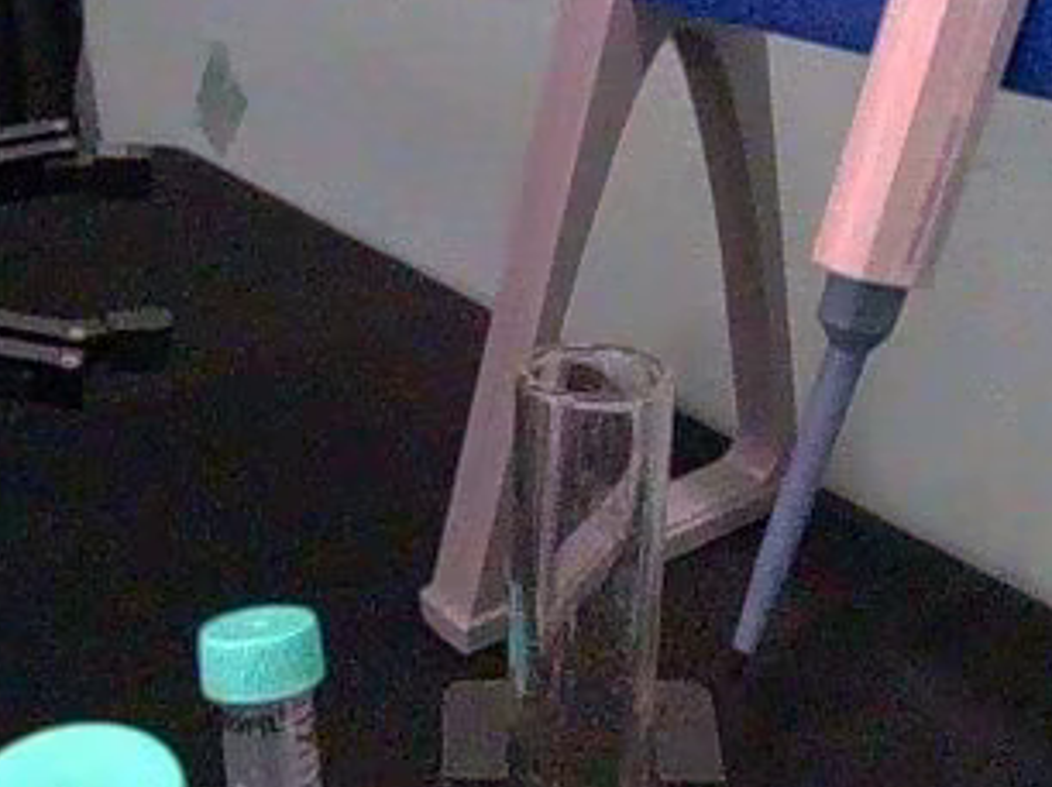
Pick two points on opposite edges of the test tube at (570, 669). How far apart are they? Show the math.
Real size ≈ 1.5 cm
Edges: (508, 667), (656, 673)
Size in pixels = √((656 − 508)² + (673 − 667)²) = 148 px
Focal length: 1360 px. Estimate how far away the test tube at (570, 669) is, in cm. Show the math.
Depth = focal length × real size ÷ size in pixels = 1360 × 1.5 ÷ 148 = 13.8 cm
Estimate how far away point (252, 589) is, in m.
0.459
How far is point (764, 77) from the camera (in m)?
0.430
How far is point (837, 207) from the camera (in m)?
0.292
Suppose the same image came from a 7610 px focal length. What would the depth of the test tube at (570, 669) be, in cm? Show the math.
Depth = focal length × real size ÷ size in pixels = 7610 × 1.5 ÷ 148 = 77.1 cm
